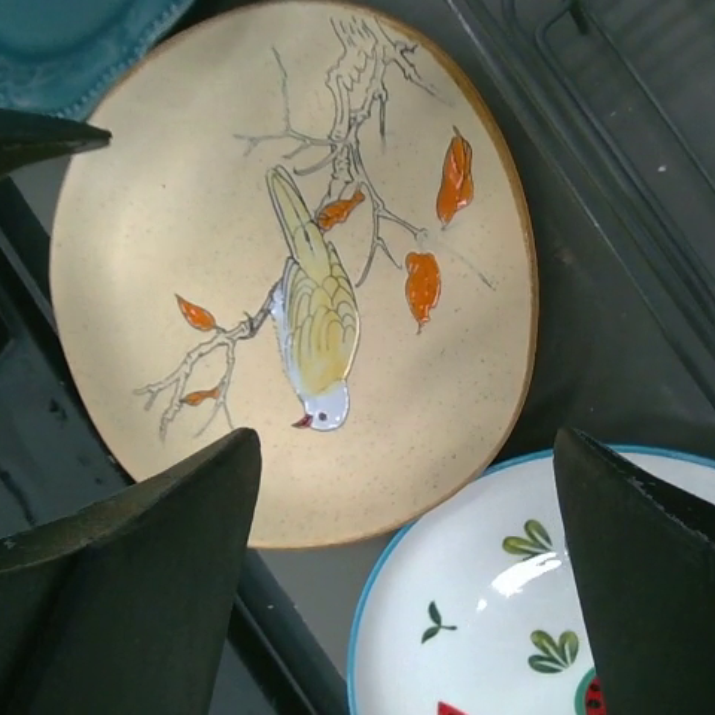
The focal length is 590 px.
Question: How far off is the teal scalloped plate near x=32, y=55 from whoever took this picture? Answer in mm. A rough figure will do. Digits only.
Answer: 251

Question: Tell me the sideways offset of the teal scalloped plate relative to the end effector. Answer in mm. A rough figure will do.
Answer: left 165

